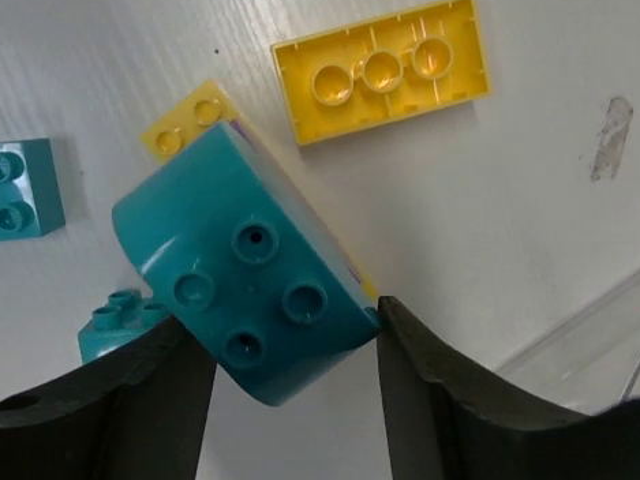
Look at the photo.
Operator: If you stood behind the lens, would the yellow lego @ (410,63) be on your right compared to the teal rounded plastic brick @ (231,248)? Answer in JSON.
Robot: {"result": "yes"}
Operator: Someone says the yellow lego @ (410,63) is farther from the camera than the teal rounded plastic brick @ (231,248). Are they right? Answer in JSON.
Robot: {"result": "yes"}
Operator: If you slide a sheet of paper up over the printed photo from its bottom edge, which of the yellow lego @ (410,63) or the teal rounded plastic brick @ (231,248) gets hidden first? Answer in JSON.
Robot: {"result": "the teal rounded plastic brick"}
